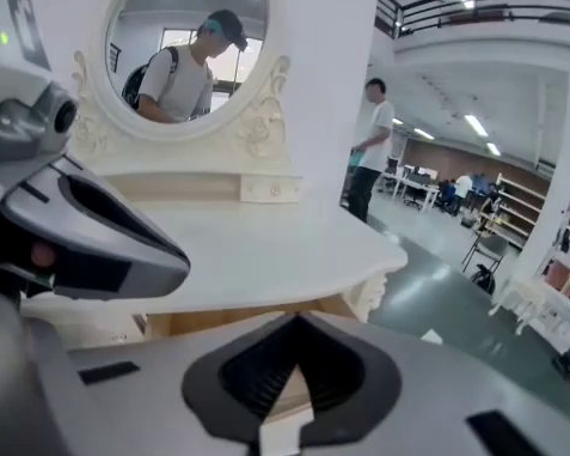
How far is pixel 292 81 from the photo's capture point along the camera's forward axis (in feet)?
1.48

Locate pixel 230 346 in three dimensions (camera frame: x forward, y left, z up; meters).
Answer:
(0.069, 0.024, -0.051)

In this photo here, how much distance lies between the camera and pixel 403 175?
4502mm

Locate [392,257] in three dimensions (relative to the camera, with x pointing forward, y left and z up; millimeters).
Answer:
(313, -208, -60)

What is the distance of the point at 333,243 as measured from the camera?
1.114 ft

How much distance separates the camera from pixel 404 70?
1.85 metres

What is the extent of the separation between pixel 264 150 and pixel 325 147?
0.24m

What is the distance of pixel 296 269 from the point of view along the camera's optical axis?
0.26m

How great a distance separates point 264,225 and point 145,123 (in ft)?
1.39

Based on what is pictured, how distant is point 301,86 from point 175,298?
2.036 feet

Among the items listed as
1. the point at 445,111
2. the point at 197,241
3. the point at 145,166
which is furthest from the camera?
the point at 445,111

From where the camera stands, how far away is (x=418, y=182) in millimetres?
4122

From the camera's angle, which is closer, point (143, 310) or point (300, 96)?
point (143, 310)

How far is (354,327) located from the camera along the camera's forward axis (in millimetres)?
83

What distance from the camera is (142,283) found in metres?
0.08

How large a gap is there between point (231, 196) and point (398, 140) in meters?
5.66

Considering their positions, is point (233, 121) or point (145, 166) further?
point (233, 121)

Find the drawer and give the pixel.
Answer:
(215, 323)
